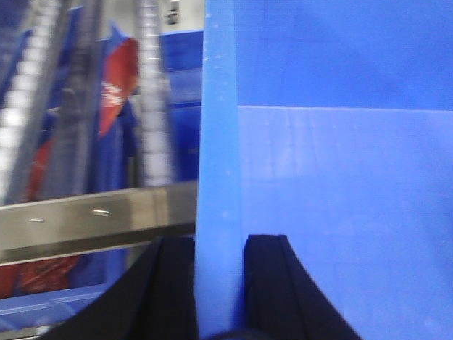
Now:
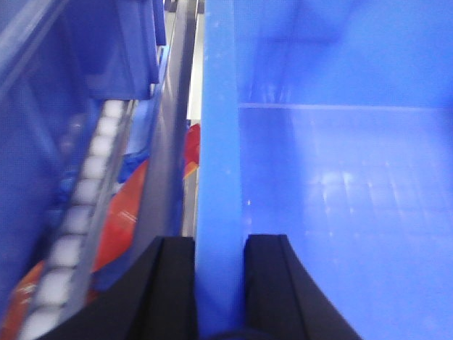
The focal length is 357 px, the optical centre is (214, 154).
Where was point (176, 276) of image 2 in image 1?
on the gripper
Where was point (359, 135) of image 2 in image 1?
[356, 132]
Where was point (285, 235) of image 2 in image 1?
on the gripper
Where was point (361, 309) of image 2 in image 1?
[362, 295]
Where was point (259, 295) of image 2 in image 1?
on the gripper
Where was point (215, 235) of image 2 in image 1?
moved
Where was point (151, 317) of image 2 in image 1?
on the gripper
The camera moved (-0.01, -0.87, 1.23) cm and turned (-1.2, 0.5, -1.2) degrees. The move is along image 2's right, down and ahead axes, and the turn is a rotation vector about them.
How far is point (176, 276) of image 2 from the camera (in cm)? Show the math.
In image 1: it moves with the camera, so can't triangulate
Depth by eye ≈ 9.4 cm
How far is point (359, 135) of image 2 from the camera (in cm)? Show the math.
In image 1: (356, 132)
Lens distortion: small
With the camera's turn undone = (356, 132) rotated by (1.2, -0.5, 1.2) degrees = (353, 128)
Shift in y = 128 − 135 = -7 px, too small to triangulate
Depth by eye ≈ 33.0 cm
